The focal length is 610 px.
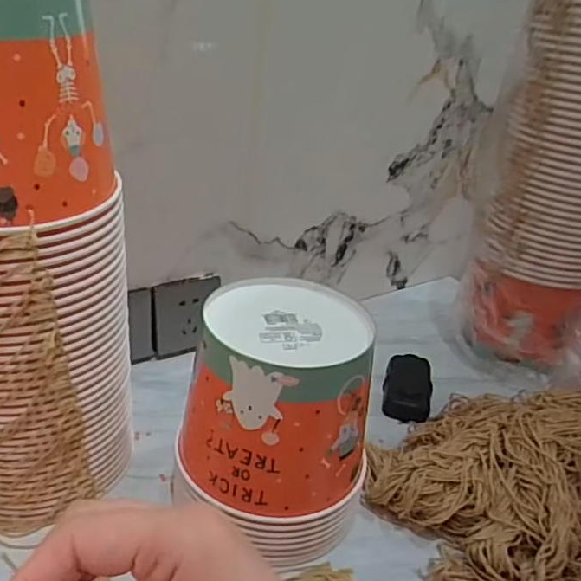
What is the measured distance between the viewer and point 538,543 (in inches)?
19.03

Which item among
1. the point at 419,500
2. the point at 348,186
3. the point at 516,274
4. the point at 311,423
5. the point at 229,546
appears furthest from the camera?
the point at 348,186

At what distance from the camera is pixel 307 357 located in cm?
43.1

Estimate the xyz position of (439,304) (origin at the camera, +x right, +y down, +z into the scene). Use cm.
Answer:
(21.7, 2.3, 90.7)

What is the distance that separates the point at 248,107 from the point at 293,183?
0.402 ft

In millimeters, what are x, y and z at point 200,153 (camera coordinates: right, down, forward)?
(-94, -139, 633)

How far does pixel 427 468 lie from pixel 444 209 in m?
0.488

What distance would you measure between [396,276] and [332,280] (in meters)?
0.129

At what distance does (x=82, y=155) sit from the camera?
39.0 cm

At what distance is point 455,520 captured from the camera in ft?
1.726

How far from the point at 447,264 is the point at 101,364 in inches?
25.67

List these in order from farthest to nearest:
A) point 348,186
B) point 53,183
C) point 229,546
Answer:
1. point 348,186
2. point 53,183
3. point 229,546

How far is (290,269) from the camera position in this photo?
0.779 m

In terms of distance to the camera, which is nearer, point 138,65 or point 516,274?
point 138,65

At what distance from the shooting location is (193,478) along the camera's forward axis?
46.9 centimetres

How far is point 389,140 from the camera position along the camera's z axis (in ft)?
2.615

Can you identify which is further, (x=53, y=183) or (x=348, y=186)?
(x=348, y=186)

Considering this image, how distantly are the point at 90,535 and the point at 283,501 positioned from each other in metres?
0.269

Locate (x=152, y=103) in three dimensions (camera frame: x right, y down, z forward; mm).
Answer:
(-131, -174, 579)

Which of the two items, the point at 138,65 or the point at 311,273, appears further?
the point at 311,273

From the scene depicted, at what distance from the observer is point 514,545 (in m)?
0.487

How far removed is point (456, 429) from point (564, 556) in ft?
0.461

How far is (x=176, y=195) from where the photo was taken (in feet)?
2.099
